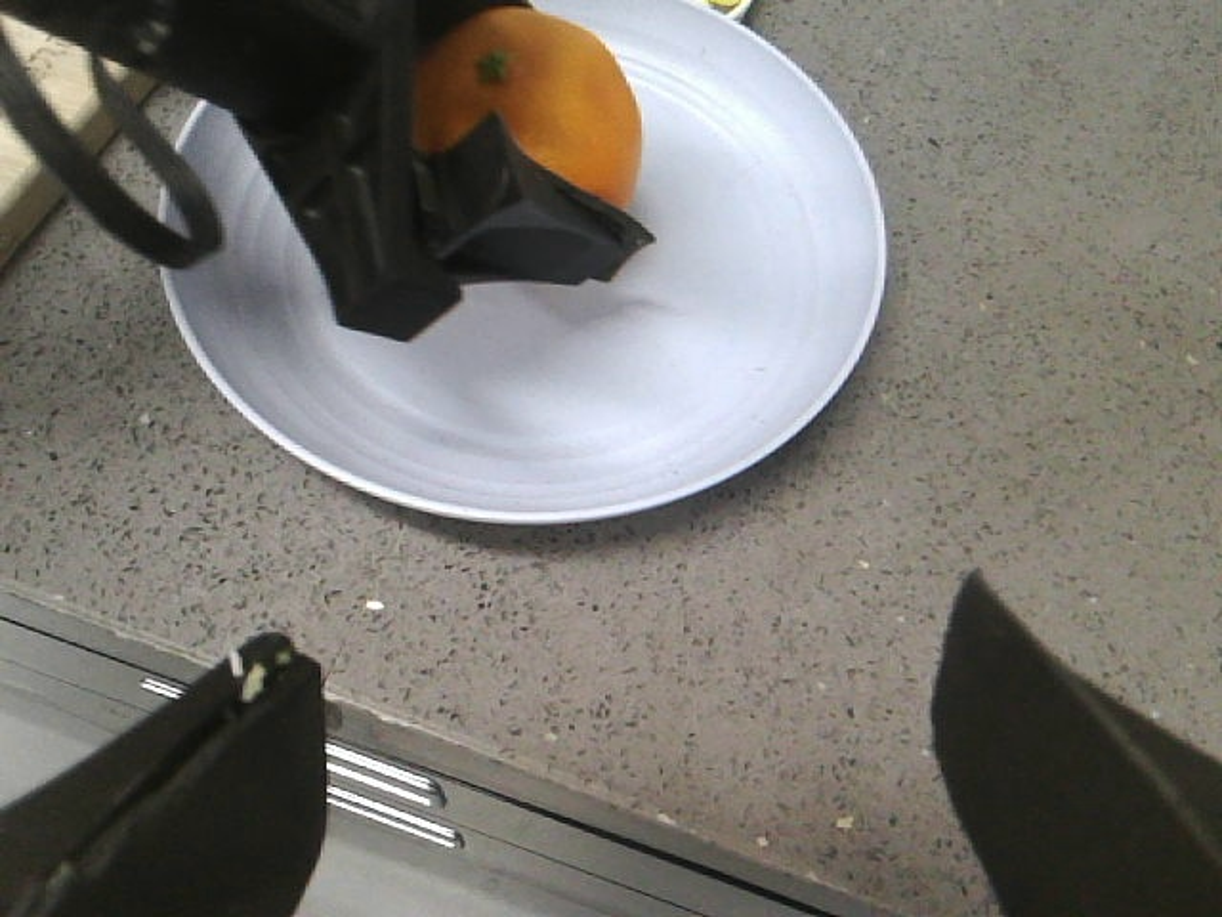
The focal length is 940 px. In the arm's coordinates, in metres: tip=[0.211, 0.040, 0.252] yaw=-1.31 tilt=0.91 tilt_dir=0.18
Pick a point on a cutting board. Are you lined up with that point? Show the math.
Cutting board: at (31, 191)
Going straight down, the gripper lands at: (579, 857)
Error right in the picture ~ -0.181 m
Error up in the picture ~ 0.199 m
Picture right, in the arm's axes = (cos(yaw), sin(yaw)) = (cos(-1.31), sin(-1.31)) = (0.258, -0.966)
Picture up, in the arm's axes = (-sin(yaw), cos(yaw)) = (0.966, 0.258)
Move = error right * picture right + error up * picture up = -0.181 * (0.258, -0.966) + 0.199 * (0.966, 0.258) = (0.146, 0.226) m
New position = tip + move = (0.211, 0.040) + (0.146, 0.226) = (0.357, 0.266) m
Length of the move = sqrt(0.146**2 + 0.226**2) = 0.269 m
Lined up (within 0.02 m)? 0.269 >= 0.02, so no
